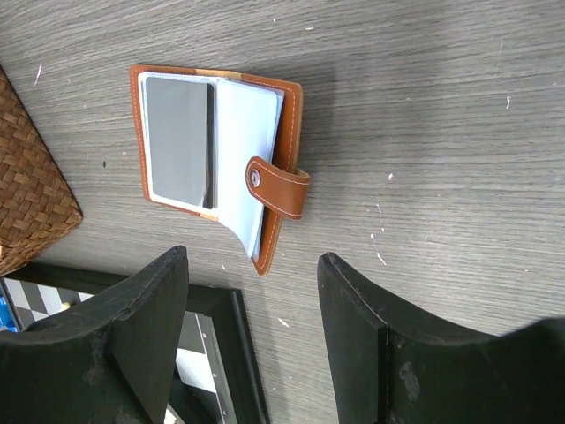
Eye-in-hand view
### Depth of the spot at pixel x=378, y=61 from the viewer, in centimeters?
19.6 cm

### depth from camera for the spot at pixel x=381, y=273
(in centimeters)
23.5 cm

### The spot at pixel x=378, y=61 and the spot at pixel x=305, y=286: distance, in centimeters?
14.8 cm

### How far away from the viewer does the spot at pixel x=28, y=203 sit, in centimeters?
32.1 cm

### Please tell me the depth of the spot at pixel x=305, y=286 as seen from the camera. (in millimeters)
265 mm

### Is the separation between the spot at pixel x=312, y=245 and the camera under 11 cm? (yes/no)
no

